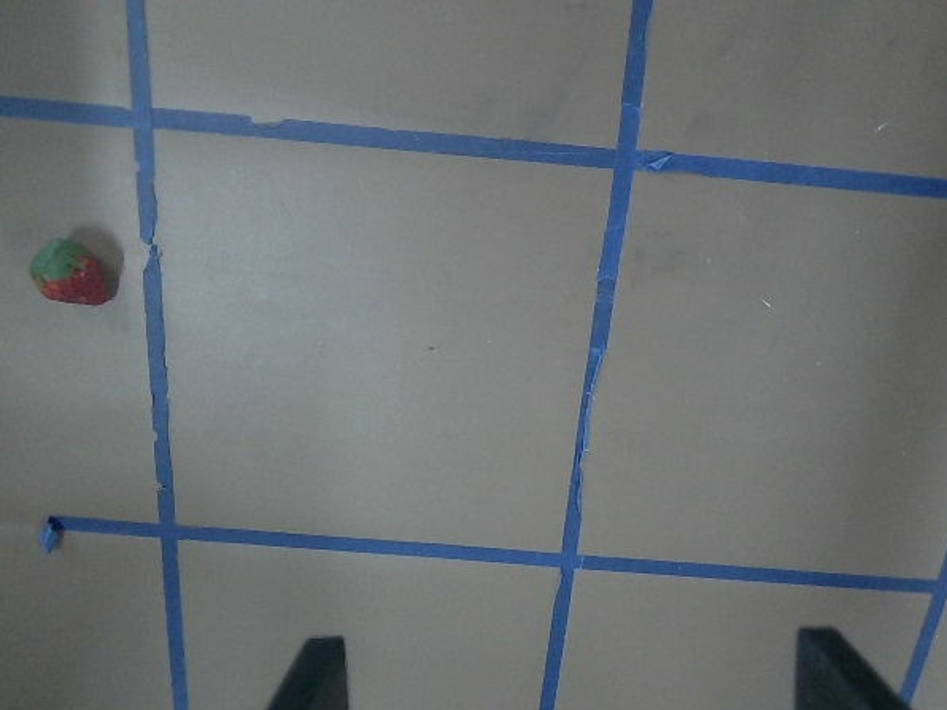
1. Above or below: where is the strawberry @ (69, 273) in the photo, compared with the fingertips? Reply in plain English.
The strawberry @ (69, 273) appears above the fingertips in the photo.
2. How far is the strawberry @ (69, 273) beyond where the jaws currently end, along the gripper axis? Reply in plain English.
Ignoring sideways offset, the strawberry @ (69, 273) is ahead of the fingertips along the gripper's pointing direction by 21.1 cm.
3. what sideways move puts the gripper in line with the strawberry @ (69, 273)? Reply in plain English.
Measured left/right from the fingertips, the strawberry @ (69, 273) sits 23.3 cm left.
